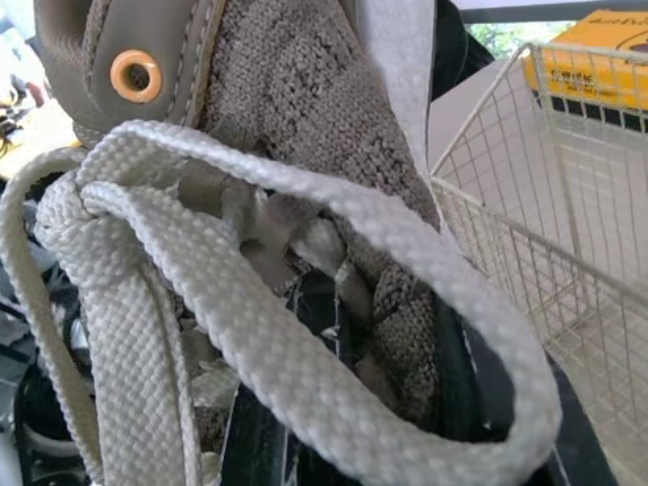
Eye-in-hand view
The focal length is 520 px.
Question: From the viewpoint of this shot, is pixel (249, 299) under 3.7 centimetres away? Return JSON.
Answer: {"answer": false}

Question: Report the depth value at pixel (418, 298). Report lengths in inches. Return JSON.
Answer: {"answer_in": 2.9}

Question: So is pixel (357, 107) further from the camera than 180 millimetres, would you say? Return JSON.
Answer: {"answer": false}

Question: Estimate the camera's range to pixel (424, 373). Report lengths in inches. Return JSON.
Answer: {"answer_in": 2.8}

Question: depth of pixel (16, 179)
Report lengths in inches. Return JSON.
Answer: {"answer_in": 3.5}

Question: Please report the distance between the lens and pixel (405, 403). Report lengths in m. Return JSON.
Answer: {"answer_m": 0.072}

